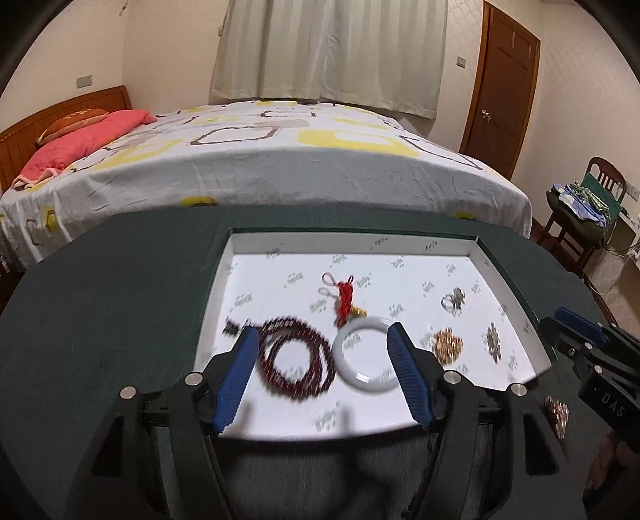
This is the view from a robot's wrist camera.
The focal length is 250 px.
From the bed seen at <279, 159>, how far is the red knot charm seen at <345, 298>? About 314 mm apart.
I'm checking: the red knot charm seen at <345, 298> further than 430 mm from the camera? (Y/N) N.
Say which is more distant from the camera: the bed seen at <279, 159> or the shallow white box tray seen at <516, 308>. It's the bed.
